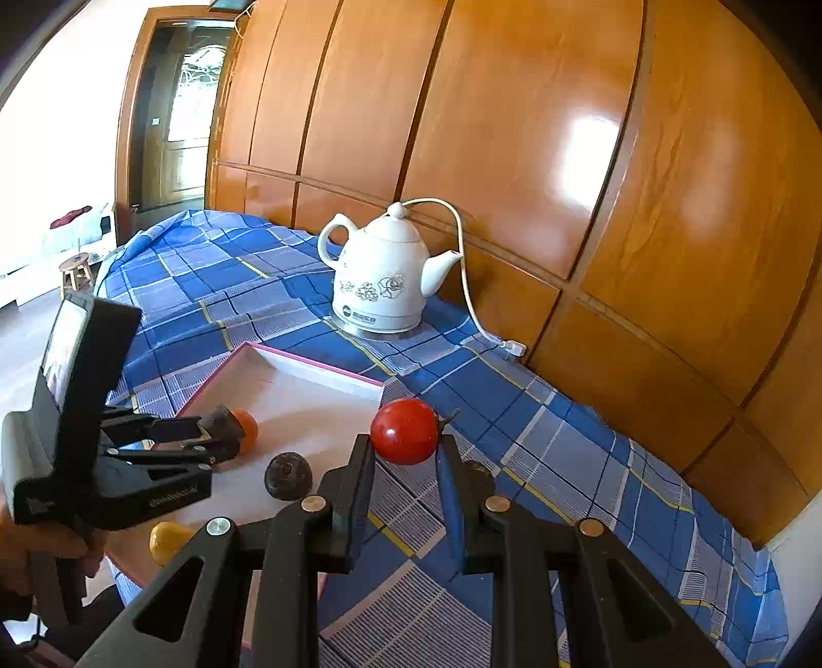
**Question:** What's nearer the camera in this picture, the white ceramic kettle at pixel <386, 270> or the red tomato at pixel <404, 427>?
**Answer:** the red tomato

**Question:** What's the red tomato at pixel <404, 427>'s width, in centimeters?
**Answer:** The red tomato at pixel <404, 427>: about 2.5 centimeters.

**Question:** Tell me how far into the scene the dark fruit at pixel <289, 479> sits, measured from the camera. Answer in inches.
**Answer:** About 9.5 inches from the camera.

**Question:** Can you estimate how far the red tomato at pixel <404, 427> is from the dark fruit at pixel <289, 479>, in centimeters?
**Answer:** I'd say 18.2 centimeters.

